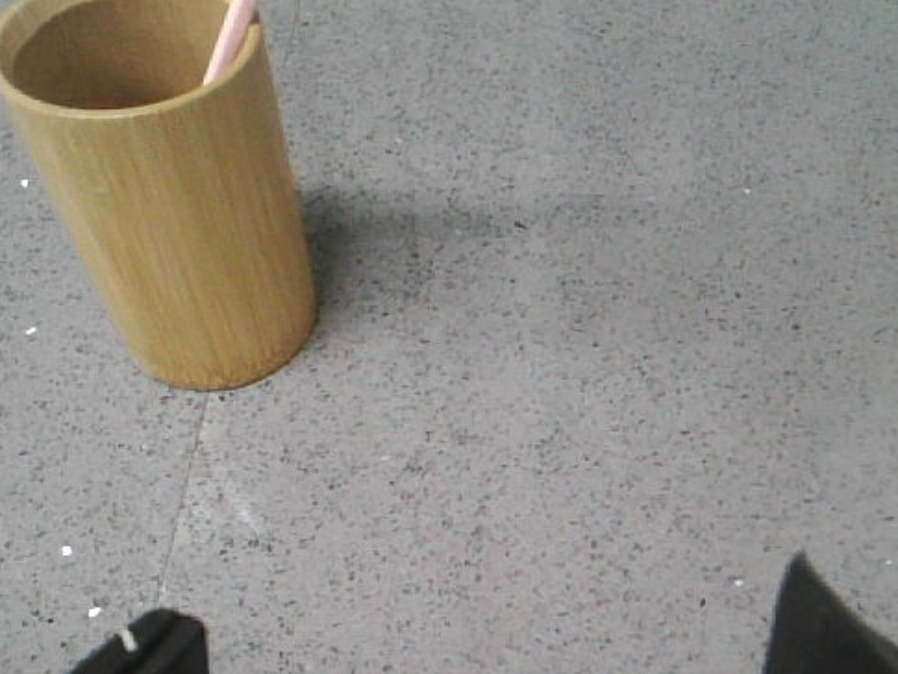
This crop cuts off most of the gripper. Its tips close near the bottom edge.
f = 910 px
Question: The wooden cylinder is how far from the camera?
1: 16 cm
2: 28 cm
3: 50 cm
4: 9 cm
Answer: 2

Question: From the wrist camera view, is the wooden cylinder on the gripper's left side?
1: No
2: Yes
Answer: 2

